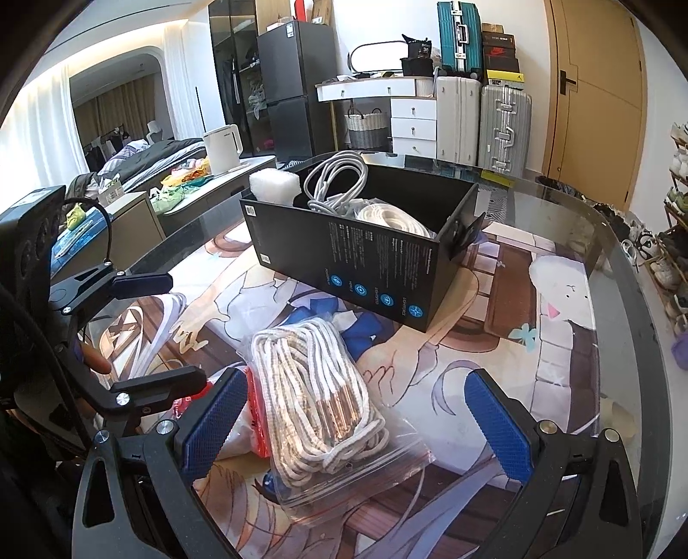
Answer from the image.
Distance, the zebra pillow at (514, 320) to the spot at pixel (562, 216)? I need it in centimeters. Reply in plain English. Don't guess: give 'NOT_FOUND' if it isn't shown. NOT_FOUND
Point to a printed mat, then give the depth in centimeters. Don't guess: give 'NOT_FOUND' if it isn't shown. (538, 344), 16.1 cm
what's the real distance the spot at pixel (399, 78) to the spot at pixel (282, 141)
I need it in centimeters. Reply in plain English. Going straight from the spot at pixel (399, 78) to the spot at pixel (282, 141) covers 128.5 cm.
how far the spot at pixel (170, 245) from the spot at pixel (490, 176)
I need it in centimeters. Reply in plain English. The distance from the spot at pixel (170, 245) to the spot at pixel (490, 176) is 61.0 cm.
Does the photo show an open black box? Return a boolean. true
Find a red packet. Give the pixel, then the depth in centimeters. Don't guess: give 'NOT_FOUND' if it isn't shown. (256, 424), 12.4 cm
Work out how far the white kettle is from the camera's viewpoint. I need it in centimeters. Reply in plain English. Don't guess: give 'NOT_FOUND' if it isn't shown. The picture puts the white kettle at a depth of 92.5 cm.
